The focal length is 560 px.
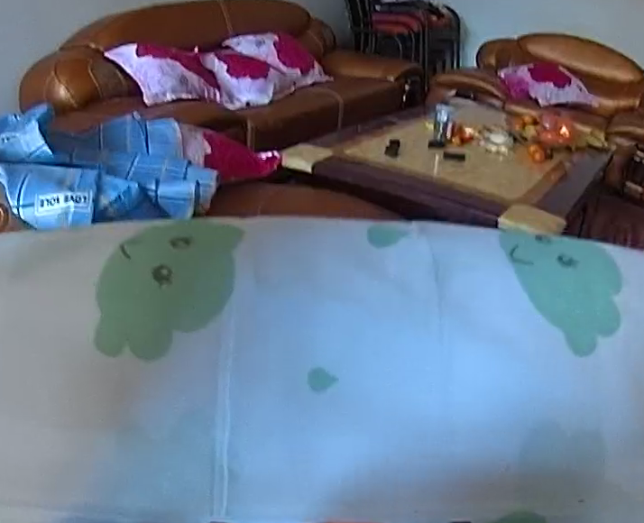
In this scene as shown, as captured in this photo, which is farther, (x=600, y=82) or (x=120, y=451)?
(x=600, y=82)

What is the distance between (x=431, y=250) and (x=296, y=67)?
275.9cm

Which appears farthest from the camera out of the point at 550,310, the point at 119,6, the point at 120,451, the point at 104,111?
the point at 119,6

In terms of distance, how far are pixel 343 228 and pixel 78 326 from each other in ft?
0.305

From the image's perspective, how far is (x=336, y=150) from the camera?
5.135 feet

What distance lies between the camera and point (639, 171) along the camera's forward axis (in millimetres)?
2694

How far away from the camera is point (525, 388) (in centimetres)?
16.4

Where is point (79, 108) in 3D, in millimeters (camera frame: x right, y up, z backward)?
(-949, 657, -2013)

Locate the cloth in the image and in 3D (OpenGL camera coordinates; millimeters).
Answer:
(355,368), at (10, -32, -165)

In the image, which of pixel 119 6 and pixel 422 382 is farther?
pixel 119 6

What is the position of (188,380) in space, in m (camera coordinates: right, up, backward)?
(-0.040, -0.035, -0.159)

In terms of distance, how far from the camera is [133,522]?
0.464 feet

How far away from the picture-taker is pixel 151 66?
2.065 meters

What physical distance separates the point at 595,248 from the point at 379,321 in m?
0.091

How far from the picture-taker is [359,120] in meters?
2.732

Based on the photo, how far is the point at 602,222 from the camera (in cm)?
256.0

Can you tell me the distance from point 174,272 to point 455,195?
3.930 ft

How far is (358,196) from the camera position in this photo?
4.517ft
